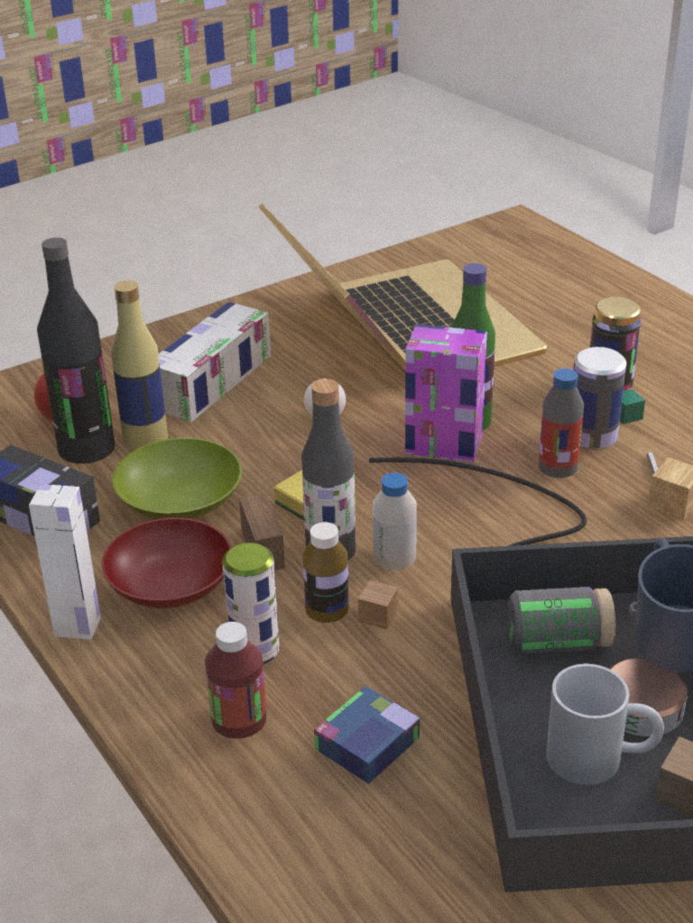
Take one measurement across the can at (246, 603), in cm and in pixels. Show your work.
Physical span ~ 5.1 cm
Edges: (227, 606), (275, 601)
Apparent span = sqrt((275 - 227)**2 + (606 - 601)**2) = 48 px
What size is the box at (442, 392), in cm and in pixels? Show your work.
Physical span ~ 17.2 cm
Edges: (440, 457), (446, 327)
Apparent span = sqrt((446 - 440)**2 + (457 - 327)**2) = 130 px
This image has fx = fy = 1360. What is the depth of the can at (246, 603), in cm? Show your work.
Distance = focal length * physical span / apparent span = 1360 * 5.1 / 48 = 144.5 cm
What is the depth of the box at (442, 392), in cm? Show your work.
Distance = focal length * physical span / apparent span = 1360 * 17.2 / 130 = 179.9 cm
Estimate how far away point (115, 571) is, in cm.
156.8
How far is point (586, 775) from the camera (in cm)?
130.9
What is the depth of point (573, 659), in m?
1.459
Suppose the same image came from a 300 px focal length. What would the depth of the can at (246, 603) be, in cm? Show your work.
Distance = focal length * physical span / apparent span = 300 * 5.1 / 48 = 31.9 cm
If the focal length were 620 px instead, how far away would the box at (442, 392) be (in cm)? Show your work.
Distance = focal length * physical span / apparent span = 620 * 17.2 / 130 = 82.0 cm
